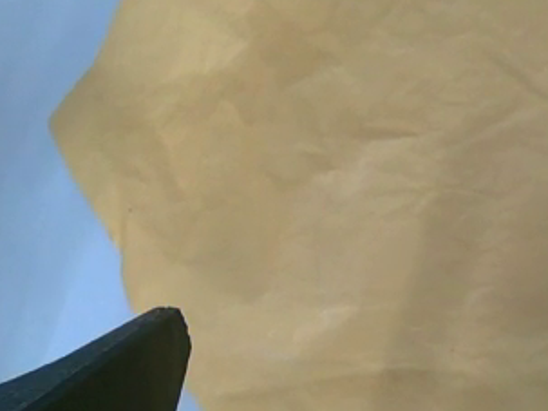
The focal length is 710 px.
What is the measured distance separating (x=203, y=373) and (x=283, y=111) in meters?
0.158

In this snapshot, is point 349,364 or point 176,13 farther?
point 176,13

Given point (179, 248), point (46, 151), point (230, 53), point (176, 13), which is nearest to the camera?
point (179, 248)

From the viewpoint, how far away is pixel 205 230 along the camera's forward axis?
43.0 cm

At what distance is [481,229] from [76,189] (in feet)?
1.042

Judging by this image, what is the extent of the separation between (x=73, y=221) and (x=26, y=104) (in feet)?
0.464

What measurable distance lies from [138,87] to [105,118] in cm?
3.4

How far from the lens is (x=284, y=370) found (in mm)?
370

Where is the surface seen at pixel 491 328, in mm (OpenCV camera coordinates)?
(99, 56, 310)

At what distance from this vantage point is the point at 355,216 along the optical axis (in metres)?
0.372

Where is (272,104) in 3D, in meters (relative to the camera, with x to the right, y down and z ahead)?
(0.000, -0.060, 0.435)

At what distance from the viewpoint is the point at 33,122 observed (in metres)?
0.602

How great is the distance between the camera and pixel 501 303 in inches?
12.23

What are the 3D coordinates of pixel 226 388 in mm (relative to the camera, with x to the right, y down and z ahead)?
(-25, 100, 390)

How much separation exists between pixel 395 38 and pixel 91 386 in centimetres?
32.4

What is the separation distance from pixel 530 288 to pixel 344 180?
0.121 m

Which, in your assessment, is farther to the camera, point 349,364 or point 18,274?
point 18,274

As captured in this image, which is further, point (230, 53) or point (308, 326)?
point (230, 53)

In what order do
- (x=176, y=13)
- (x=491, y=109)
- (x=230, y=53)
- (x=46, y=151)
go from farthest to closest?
(x=46, y=151) > (x=176, y=13) > (x=230, y=53) > (x=491, y=109)

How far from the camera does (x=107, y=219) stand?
49.4cm

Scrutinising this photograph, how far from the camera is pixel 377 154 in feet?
1.234

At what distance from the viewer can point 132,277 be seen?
457mm

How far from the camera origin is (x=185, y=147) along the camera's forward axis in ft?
1.543
